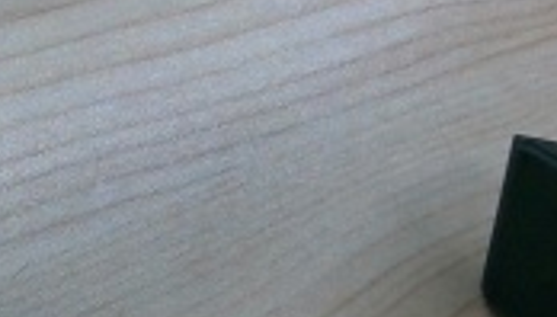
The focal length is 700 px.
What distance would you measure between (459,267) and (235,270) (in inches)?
1.42

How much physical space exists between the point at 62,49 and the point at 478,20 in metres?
0.080

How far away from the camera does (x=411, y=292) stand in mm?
115

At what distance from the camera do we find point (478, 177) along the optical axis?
0.128 meters

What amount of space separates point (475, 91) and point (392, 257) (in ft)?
0.126

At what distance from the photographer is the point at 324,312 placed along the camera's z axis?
11.1cm

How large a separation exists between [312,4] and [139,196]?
0.053 meters

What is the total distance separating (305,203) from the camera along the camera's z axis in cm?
11.9

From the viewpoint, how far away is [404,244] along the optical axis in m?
0.119

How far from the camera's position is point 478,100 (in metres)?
0.136

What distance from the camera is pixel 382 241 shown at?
11.9 cm

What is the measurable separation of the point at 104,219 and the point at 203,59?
37mm

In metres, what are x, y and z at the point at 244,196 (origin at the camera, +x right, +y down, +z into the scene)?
(-0.006, 0.006, 0.117)

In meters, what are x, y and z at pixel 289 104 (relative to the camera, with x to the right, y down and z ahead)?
(0.001, -0.010, 0.128)

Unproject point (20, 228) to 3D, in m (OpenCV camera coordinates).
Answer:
(-0.041, 0.011, 0.106)

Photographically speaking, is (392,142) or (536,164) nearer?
(536,164)

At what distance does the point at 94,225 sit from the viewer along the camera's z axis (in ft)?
0.358

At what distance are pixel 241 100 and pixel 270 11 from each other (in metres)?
0.022

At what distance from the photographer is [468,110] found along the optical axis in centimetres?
13.5
